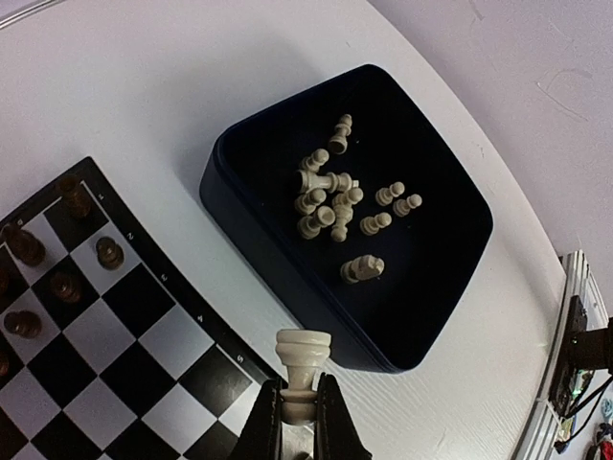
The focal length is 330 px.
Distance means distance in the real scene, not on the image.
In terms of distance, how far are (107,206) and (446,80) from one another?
479 millimetres

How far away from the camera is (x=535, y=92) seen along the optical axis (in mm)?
357

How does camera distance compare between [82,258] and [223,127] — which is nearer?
[82,258]

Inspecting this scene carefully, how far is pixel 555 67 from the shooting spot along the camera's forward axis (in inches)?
12.51

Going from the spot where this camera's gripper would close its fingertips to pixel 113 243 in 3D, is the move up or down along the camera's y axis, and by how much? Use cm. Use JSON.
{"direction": "up", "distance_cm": 4.3}

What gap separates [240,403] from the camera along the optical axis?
0.170 m

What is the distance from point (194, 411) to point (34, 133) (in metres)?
0.216

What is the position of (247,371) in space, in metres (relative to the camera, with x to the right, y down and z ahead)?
(-0.030, 0.087, 0.179)

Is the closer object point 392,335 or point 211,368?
point 211,368

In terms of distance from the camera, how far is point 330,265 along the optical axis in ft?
0.789

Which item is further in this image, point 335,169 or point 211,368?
point 335,169

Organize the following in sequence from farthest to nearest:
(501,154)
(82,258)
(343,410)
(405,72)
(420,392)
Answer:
1. (501,154)
2. (405,72)
3. (420,392)
4. (82,258)
5. (343,410)

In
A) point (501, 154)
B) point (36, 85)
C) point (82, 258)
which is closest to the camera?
point (82, 258)

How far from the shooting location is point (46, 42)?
7.66 inches

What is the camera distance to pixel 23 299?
13.5cm

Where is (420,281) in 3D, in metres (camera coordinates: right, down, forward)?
(0.106, 0.049, 0.265)

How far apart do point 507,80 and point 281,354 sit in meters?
0.492

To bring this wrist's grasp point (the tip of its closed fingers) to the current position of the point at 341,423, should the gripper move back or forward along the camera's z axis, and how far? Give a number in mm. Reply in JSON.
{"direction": "back", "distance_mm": 26}

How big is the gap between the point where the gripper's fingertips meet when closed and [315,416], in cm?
1.4

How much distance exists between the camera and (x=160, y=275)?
176 mm

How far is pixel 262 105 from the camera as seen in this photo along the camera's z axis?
10.40 inches

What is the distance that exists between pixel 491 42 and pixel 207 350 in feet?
1.655

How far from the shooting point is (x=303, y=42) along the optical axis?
1.035 feet

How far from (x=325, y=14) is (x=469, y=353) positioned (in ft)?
1.390

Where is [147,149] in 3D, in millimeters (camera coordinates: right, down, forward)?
(-106, -53, 210)

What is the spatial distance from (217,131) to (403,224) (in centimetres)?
17.9

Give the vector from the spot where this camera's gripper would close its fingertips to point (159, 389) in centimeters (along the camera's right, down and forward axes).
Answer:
(-7.7, 3.9, 6.1)
